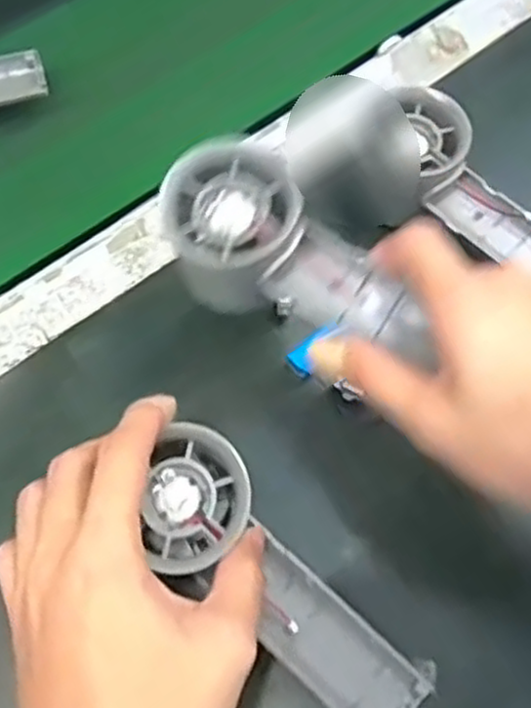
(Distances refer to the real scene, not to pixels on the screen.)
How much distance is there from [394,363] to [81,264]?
0.200 metres

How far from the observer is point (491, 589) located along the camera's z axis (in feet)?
1.156

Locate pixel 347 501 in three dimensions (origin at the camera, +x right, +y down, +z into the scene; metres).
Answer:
(0.040, 0.071, 0.373)

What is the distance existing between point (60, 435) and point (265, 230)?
0.161m

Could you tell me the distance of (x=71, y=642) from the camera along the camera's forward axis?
0.817 ft

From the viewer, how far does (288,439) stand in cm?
37.9

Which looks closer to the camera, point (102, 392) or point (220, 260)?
point (220, 260)

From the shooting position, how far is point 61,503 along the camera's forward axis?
285mm

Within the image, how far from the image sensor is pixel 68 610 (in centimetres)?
25.2

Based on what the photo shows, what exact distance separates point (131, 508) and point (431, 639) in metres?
0.165

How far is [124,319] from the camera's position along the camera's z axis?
1.296 ft

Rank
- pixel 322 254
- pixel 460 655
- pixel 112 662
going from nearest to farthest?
pixel 112 662
pixel 322 254
pixel 460 655

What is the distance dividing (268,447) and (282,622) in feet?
0.279

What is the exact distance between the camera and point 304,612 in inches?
13.14

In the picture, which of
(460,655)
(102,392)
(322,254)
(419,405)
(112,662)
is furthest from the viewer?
(102,392)

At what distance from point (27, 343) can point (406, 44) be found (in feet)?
0.971

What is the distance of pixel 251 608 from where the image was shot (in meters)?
0.278

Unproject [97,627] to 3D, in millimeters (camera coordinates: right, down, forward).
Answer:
(-54, 86, 249)

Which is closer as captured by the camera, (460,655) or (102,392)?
(460,655)

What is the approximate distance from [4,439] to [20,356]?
43mm

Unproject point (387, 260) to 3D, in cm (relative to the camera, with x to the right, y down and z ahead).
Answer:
(5.0, -3.9, 30.1)

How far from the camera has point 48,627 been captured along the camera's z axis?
0.255m

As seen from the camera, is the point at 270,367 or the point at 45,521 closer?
the point at 45,521
